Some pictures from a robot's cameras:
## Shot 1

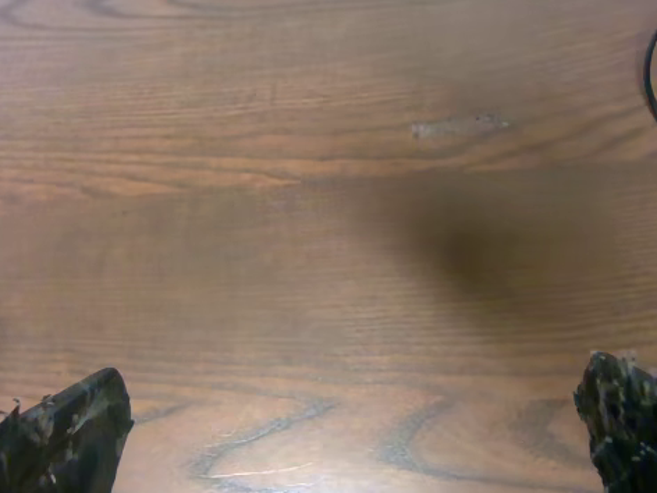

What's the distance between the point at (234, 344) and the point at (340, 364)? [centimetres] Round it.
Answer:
8 cm.
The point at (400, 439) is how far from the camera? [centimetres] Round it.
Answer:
31 cm.
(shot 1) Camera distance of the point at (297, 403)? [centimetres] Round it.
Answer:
33 cm.
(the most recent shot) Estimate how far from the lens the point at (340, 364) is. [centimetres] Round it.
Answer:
34 cm.
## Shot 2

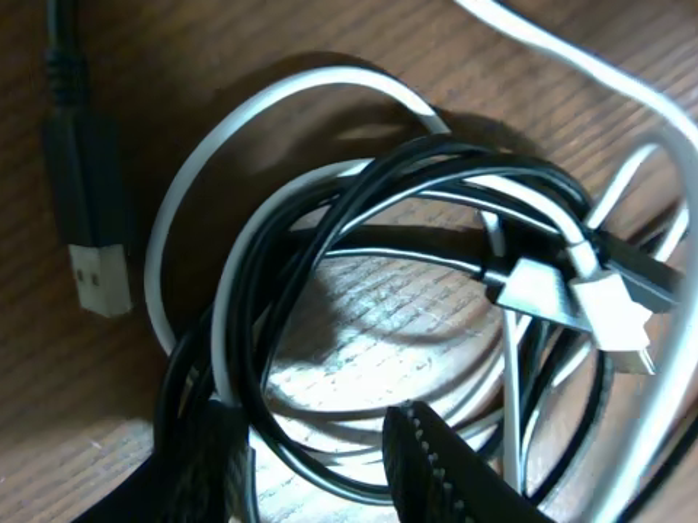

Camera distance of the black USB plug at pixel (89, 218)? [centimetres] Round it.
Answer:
7 cm.
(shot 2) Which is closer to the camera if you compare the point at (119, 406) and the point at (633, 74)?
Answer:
The point at (119, 406).
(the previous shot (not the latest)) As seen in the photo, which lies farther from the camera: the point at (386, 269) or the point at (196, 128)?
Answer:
The point at (196, 128).
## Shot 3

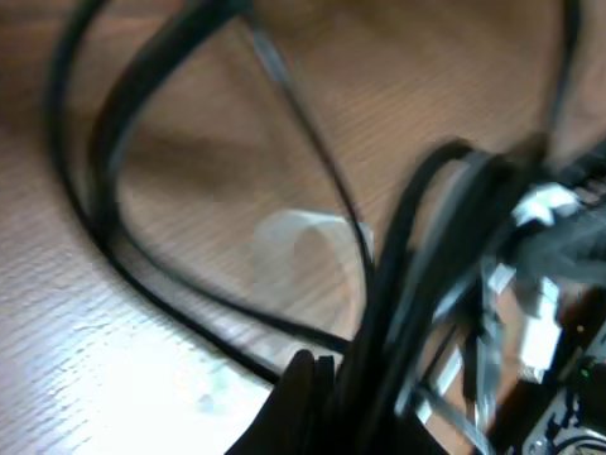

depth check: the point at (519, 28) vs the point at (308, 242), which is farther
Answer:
The point at (519, 28).
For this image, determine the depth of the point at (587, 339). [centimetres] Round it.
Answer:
38 cm.
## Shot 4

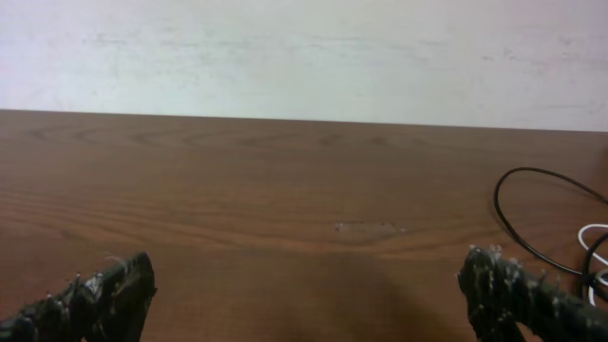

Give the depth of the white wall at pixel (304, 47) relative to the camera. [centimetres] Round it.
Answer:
54 cm.
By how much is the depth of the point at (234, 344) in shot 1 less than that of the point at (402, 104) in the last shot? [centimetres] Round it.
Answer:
24 cm.
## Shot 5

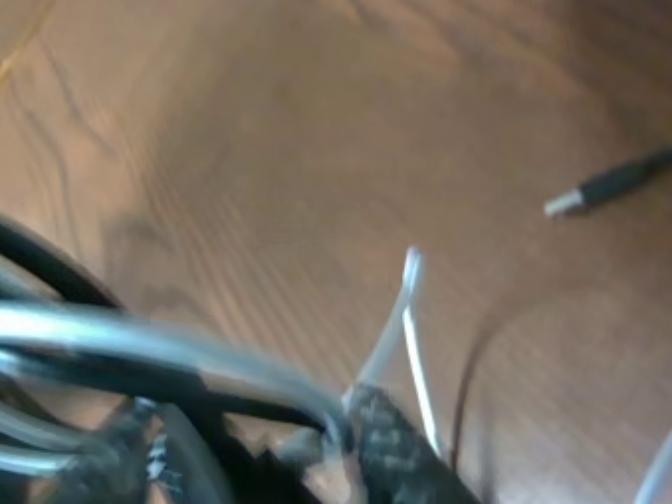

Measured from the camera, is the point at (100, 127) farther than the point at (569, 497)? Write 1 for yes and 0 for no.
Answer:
1
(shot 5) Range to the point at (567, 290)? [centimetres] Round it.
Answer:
24 cm.
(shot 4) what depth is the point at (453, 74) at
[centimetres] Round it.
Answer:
56 cm.
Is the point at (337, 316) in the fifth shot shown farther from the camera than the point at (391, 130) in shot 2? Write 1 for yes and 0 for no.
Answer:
1
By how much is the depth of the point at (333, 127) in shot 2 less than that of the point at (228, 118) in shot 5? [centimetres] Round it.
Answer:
33 cm.
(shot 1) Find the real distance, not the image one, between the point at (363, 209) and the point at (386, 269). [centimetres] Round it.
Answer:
6 cm.
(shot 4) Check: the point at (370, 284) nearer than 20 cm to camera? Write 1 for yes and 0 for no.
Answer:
0
